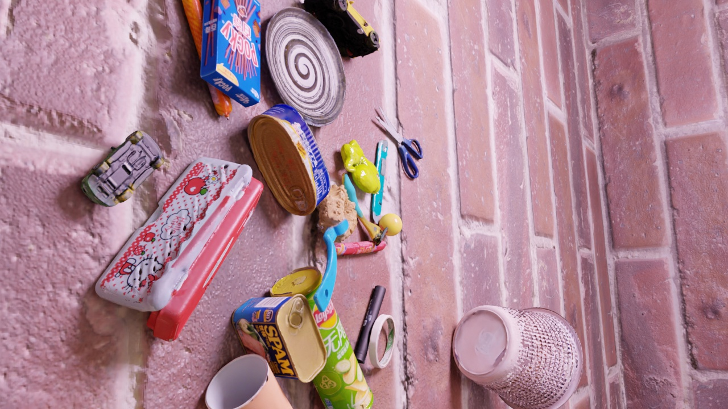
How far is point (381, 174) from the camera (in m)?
0.917
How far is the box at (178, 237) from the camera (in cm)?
56.3
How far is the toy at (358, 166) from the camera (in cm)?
86.2
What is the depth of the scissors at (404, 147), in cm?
99.9
